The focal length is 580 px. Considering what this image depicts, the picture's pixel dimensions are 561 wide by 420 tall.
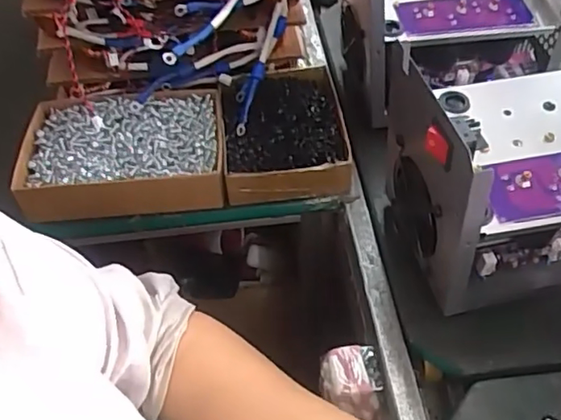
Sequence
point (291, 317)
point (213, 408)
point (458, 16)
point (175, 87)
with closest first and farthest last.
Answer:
point (213, 408), point (458, 16), point (175, 87), point (291, 317)

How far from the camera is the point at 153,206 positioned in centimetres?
60.0

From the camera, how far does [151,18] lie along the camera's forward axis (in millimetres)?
653

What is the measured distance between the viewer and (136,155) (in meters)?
0.619

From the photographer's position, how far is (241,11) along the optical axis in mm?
663

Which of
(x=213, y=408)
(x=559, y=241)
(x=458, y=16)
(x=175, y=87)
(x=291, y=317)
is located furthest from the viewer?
(x=291, y=317)

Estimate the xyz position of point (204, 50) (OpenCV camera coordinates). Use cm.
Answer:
(-8.6, -18.0, 65.2)

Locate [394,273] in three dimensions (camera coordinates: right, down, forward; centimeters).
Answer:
(10.7, 5.9, 54.3)

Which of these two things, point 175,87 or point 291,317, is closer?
point 175,87

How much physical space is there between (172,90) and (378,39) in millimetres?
239

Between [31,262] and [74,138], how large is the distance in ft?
1.109

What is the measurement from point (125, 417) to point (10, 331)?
97 mm

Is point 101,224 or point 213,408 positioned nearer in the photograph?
point 213,408

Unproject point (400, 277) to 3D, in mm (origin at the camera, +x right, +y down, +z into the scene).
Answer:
(111, 63, 538)

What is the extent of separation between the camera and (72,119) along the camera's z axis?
65.2 cm

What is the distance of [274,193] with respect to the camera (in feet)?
1.965

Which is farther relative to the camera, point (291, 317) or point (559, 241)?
point (291, 317)

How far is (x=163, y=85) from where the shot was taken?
2.172 feet

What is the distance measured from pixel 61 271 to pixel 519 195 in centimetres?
32.9

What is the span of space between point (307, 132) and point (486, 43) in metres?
0.214

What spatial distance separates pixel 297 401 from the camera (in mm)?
382

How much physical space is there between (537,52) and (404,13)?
17.1 cm

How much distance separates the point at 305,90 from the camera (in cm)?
68.1
